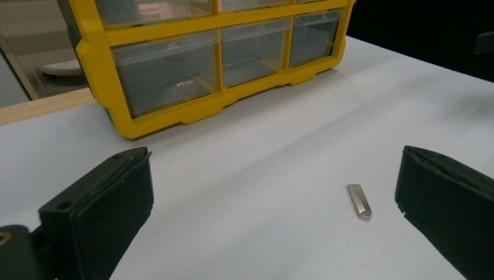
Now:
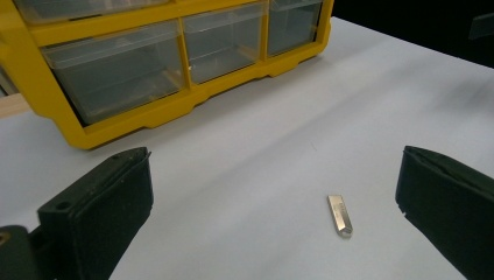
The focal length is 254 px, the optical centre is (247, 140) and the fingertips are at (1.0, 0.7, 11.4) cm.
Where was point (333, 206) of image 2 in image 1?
[353, 193]
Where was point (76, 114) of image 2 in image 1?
[128, 107]
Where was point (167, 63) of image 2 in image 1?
[199, 69]
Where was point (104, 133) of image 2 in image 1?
[147, 125]
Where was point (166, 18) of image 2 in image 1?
[207, 27]
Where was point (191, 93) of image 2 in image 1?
[222, 95]
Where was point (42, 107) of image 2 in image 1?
[104, 98]
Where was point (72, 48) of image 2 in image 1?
[133, 49]
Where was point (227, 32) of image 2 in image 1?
[252, 44]
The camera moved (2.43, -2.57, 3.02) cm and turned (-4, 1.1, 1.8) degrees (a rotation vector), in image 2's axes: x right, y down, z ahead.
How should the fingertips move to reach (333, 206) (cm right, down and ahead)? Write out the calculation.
In image 1: (353, 193)
Lens distortion: small
With the camera's turn undone = (353, 193) rotated by (4, -1.1, -1.8) degrees = (347, 171)
Shift in y = 171 - 206 = -35 px
Pixels from centre = 171 - 140 = 31 px
Depth = (focal length * move down - pixels from centre * move ahead) / shift = (254 * (-2.57) - 31 * 3.02) / (-35) = (-652.78 - 93.62) / (-35) = -746.4 / (-35) = 21.3 cm
Right of the camera = (x - centre x) * depth / focal length = (333 - 247) * 21.3 / 254 = 7.2 cm
Down from the camera = (y - centre y) * depth / focal length = (206 - 140) * 21.3 / 254 = 5.5 cm
Offset = (right, down, depth) - fingertips = (7.2, 5.5, 21.3) - (1.0, 0.7, 11.4) = (6.2, 4.8, 9.9) cm
Would closing now pinch that exact spot? no
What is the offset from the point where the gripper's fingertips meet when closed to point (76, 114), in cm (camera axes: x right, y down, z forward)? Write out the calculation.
In image 1: (128, 107)
Lens distortion: small
With the camera's turn undone = (128, 107) rotated by (4, -1.1, -1.8) degrees = (119, 92)
Shift in x = 119 - 76 = 43 px
Pixels from centre = 119 - 247 = -128 px
Depth = (focal length * move right - pixels from centre * move ahead) / shift = (254 * 2.43 - (-128) * 3.02) / 43 = (617.22 - (-386.56)) / 43 = 1003.78 / 43 = 23.3 cm
Right of the camera: about -15.9 cm
Down from the camera: about -2.3 cm
Offset = (right, down, depth) - fingertips = (-15.9, -2.3, 23.3) - (1.0, 0.7, 11.4) = (-16.9, -3.0, 11.9) cm
Would closing now pinch that exact spot? no
